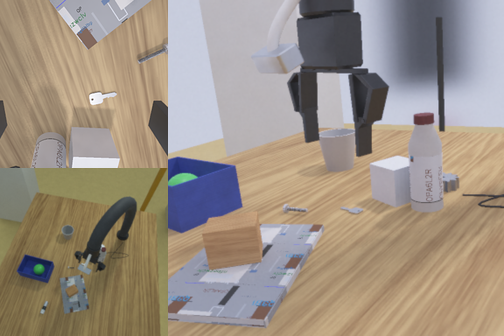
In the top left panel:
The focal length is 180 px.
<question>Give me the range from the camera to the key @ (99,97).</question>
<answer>26.4 centimeters</answer>
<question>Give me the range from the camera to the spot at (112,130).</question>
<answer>29.5 centimeters</answer>
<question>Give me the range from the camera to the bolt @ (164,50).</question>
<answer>23.8 centimeters</answer>
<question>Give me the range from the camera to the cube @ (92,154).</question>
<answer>23.7 centimeters</answer>
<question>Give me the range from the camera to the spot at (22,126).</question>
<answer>27.5 centimeters</answer>
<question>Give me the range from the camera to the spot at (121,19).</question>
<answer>21.6 centimeters</answer>
